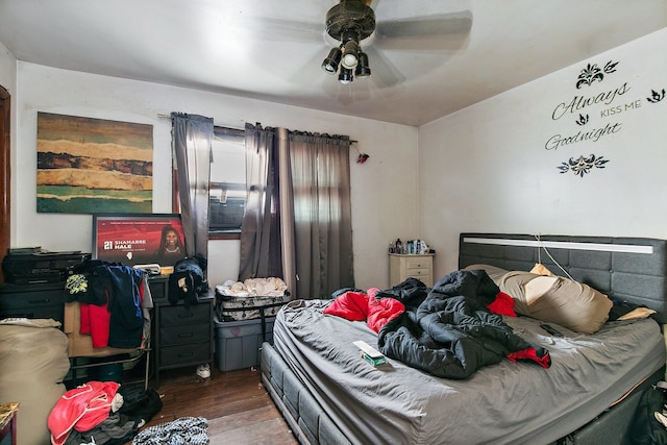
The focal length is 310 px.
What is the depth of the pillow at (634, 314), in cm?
209.6
